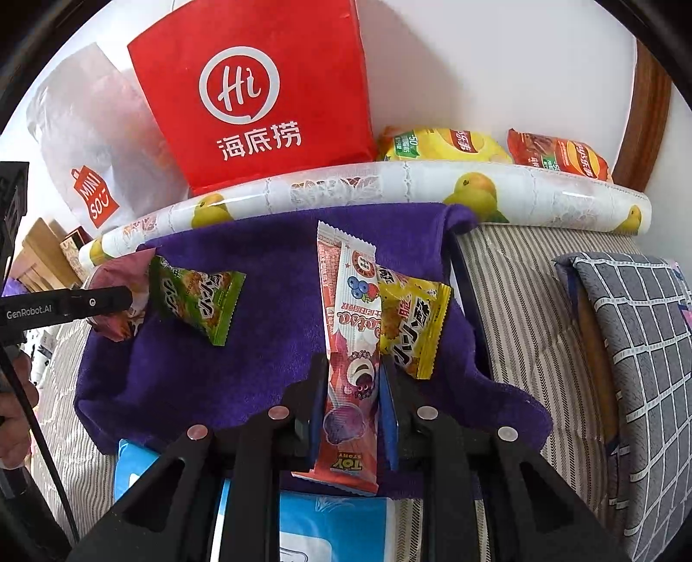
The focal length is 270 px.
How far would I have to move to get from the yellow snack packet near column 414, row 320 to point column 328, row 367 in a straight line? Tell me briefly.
Best guess: 6.8 cm.

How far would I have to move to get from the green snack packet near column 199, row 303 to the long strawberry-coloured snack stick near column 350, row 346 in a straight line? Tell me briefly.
Best guess: 14.0 cm.

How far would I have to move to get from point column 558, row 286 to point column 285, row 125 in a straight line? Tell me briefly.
Best guess: 29.5 cm.

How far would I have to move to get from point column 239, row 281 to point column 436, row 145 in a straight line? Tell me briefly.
Best guess: 24.9 cm.

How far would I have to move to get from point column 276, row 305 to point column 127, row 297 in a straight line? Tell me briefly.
Best guess: 12.3 cm.

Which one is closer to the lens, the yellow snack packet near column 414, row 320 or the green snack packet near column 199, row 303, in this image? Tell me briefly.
Going with the yellow snack packet.

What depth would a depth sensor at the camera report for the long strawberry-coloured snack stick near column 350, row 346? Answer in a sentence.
I'd say 10.8 cm.

